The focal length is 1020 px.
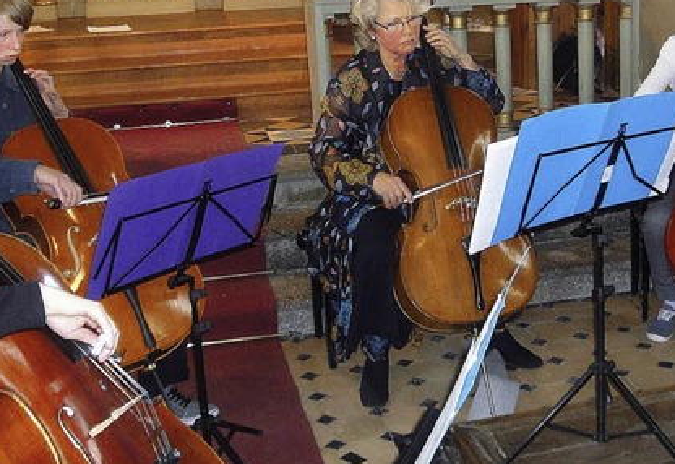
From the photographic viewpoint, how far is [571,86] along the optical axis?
22.2 ft

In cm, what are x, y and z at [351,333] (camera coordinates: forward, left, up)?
(354, -5, -35)

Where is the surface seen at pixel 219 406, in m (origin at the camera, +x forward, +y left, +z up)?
(3.56, 0.41, -0.61)

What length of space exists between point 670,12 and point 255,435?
3182 millimetres

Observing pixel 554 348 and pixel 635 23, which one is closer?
pixel 554 348

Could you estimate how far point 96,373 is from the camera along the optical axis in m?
1.95

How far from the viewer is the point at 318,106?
16.6 feet

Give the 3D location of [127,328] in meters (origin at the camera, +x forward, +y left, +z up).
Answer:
(2.86, 0.60, -0.27)

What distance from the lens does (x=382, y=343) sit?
356 centimetres

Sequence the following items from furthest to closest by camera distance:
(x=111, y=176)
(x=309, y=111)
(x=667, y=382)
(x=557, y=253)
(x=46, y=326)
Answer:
(x=309, y=111) > (x=557, y=253) > (x=667, y=382) > (x=111, y=176) > (x=46, y=326)

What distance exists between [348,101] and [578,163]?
1307 millimetres

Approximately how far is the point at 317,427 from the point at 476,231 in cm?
130

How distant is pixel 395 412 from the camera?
11.5 ft

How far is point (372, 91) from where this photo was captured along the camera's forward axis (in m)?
3.56

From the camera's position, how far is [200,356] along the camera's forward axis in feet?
8.96

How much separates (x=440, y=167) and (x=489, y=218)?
2.93 feet

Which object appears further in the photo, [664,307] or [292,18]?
[292,18]

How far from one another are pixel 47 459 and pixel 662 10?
172 inches

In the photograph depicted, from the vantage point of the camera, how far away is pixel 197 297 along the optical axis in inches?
107

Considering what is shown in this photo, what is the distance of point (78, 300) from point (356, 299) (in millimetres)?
1926

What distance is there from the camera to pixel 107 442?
6.04 feet

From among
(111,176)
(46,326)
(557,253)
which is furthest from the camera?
(557,253)
